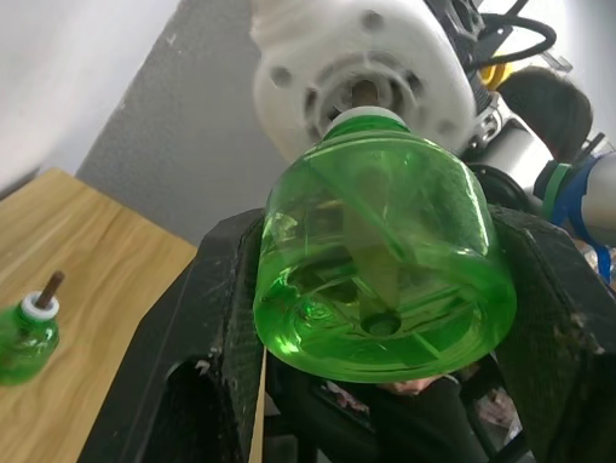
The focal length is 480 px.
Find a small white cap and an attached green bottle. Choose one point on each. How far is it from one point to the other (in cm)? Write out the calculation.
Small white cap: at (35, 313), depth ≈ 30.4 cm
Attached green bottle: at (16, 343), depth ≈ 30.2 cm
Gap across the image ≈ 2.2 cm
Depth gap = 30.4 − 30.2 = 0.2 cm
Total distance = √(gap across the image² + depth gap²) = √(2.2² + 0.2²) = 2.2 cm
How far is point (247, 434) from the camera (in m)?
0.070
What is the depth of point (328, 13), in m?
0.120
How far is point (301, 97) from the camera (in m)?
0.131
